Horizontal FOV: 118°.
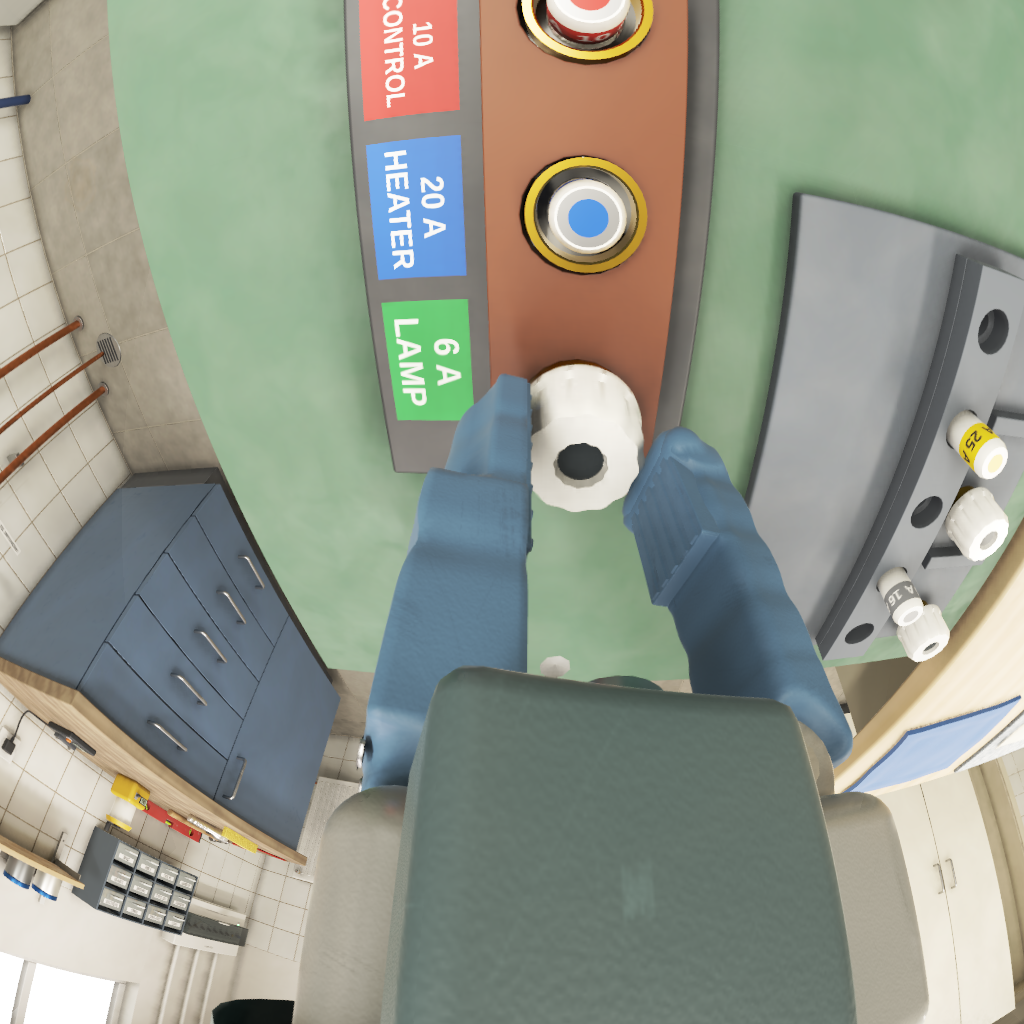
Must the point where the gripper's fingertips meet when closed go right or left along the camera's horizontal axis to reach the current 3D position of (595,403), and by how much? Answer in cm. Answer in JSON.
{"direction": "right", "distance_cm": 2.0}

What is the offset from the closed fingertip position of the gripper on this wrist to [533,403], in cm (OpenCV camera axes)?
(0.4, -0.6, -0.4)

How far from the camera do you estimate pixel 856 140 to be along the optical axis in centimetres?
13.2

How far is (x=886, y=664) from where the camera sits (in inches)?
23.31

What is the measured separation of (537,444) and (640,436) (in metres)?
0.029

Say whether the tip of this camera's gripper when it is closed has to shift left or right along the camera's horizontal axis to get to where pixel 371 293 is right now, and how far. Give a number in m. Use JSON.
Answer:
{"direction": "left", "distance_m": 0.060}

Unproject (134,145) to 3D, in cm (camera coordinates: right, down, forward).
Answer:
(-18.8, -18.2, 14.7)

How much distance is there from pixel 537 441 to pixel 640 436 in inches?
1.15

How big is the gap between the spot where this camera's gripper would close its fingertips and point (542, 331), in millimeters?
33

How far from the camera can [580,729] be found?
0.030 m

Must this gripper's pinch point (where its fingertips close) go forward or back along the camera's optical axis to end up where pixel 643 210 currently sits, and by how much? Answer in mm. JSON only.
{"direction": "back", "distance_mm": 27}

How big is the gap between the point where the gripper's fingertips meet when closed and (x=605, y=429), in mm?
28

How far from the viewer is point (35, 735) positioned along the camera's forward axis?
886mm

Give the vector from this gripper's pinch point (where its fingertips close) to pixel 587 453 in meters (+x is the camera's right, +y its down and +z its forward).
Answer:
(0.019, 0.009, -0.008)

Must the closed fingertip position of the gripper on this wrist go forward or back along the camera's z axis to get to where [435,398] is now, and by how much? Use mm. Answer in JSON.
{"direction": "forward", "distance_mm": 65}

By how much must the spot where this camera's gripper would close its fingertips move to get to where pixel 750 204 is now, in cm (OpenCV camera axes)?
(9.7, -10.2, 1.4)

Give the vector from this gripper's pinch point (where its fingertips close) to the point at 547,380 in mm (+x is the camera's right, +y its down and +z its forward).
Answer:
(9, -14, -2)

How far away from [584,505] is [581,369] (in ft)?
0.135

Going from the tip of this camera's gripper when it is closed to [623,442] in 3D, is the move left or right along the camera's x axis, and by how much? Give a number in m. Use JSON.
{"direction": "right", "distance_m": 0.029}

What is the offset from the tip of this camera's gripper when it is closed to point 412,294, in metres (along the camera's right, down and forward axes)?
(-0.042, -0.062, 0.035)
